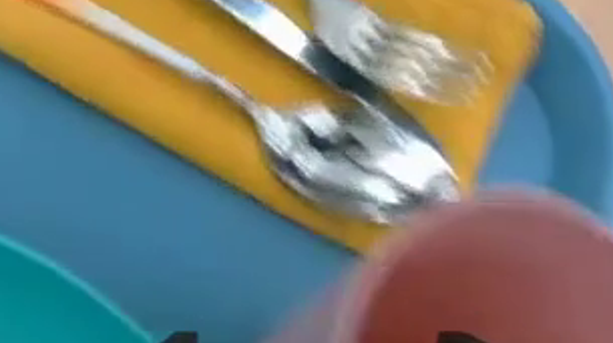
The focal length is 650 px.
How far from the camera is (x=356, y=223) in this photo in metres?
0.228

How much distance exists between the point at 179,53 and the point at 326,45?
5.3cm

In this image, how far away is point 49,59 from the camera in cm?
20.2

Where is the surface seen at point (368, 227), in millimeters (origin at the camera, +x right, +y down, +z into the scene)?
(21, 20, 229)

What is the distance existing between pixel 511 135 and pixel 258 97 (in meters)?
0.116

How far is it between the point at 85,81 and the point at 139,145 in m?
0.026

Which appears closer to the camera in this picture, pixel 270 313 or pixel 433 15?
pixel 270 313

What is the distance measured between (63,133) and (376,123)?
107mm

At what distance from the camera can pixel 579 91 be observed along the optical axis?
0.288 m

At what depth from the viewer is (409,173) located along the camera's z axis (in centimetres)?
23.5

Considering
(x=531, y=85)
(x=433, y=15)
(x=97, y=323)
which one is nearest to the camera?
(x=97, y=323)

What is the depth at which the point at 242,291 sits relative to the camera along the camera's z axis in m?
0.212

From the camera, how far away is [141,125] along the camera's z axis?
21.0 cm

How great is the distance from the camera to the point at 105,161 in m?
0.207

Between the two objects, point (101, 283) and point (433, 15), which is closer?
point (101, 283)

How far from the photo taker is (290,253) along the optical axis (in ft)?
0.733

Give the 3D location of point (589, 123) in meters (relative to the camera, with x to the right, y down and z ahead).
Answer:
(0.115, -0.019, 0.280)

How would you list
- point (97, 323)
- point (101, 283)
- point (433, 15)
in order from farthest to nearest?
1. point (433, 15)
2. point (101, 283)
3. point (97, 323)

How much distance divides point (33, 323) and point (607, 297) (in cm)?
13.7

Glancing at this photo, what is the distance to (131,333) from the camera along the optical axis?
15.9 cm

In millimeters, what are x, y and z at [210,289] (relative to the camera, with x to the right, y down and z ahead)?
(-32, 39, 208)

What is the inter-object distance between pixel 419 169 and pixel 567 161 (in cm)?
7.9

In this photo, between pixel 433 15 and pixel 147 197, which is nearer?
pixel 147 197
